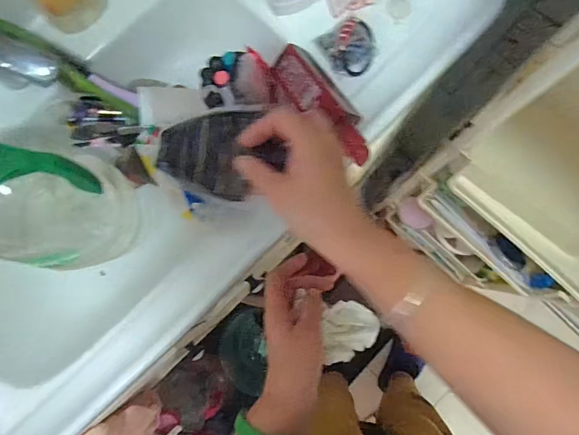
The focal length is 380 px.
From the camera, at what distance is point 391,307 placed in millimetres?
268

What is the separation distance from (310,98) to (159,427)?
78.7cm

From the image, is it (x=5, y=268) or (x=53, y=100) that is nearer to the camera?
(x=53, y=100)

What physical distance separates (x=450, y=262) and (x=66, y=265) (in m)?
0.738

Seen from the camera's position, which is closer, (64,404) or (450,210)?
(64,404)

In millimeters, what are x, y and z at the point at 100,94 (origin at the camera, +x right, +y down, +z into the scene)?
(-255, -165, 517)

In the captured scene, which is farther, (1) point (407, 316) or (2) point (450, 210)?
(2) point (450, 210)

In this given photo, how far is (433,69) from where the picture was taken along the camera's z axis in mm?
466

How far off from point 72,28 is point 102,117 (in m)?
0.122

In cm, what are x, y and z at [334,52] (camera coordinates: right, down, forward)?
(5.6, -20.4, 47.6)

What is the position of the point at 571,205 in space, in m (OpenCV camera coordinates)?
(0.392, -0.016, 0.533)

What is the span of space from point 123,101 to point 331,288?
370 millimetres

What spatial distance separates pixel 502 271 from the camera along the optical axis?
1.982ft

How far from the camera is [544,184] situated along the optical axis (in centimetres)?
54.5

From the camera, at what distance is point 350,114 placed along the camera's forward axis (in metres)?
0.440

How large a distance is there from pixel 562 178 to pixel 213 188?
1.577 feet

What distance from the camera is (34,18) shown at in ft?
1.631

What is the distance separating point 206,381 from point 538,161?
898mm

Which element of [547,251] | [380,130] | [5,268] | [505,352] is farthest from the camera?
[5,268]

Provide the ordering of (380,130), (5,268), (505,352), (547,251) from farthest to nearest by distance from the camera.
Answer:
(5,268)
(547,251)
(380,130)
(505,352)

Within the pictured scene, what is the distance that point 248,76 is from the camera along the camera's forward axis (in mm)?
463

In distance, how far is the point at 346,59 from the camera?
47.3 centimetres

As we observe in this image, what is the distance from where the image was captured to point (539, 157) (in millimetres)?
539
